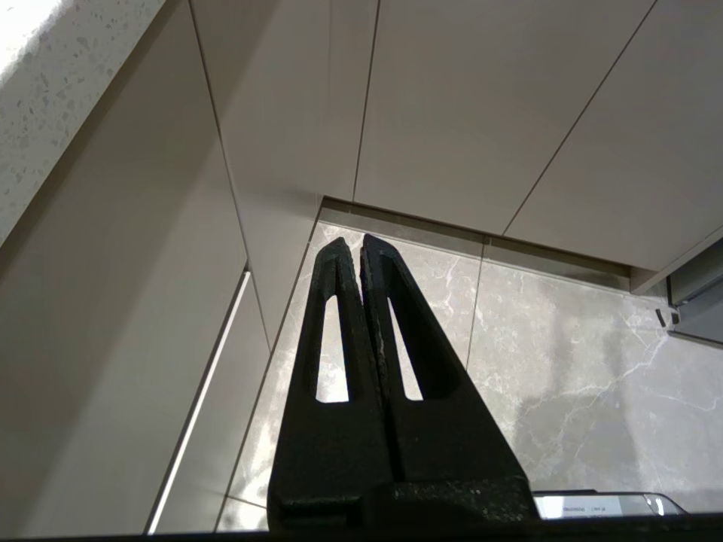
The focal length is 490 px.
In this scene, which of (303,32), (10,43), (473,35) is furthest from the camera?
(473,35)

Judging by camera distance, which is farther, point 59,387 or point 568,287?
point 568,287

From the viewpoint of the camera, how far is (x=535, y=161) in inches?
32.55

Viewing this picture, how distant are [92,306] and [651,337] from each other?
3.551 feet

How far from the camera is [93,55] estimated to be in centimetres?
17.6

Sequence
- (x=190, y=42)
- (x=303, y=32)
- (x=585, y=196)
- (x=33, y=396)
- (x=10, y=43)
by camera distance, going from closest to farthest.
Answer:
1. (x=10, y=43)
2. (x=33, y=396)
3. (x=190, y=42)
4. (x=303, y=32)
5. (x=585, y=196)

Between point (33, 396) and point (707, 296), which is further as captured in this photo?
point (707, 296)

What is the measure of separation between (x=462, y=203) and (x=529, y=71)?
30.9cm

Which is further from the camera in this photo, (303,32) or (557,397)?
(557,397)

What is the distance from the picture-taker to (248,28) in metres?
0.366

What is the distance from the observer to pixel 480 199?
0.941 m

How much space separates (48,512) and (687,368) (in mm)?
1119

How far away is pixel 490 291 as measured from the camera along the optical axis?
1.048 meters

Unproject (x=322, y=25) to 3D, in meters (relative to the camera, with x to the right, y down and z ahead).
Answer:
(-0.048, -0.293, 0.586)

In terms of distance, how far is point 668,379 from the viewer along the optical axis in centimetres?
100.7

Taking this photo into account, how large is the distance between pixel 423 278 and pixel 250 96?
695 mm

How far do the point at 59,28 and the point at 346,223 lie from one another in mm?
927

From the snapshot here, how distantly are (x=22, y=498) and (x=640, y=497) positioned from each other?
2.398ft

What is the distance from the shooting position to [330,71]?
0.708 metres

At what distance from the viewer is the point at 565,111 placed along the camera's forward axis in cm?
73.0

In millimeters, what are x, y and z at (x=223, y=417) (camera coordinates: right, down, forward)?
(-177, 186, 607)

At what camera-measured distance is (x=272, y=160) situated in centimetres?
53.0

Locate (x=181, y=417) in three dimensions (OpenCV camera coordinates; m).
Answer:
(-0.165, 0.134, 0.433)
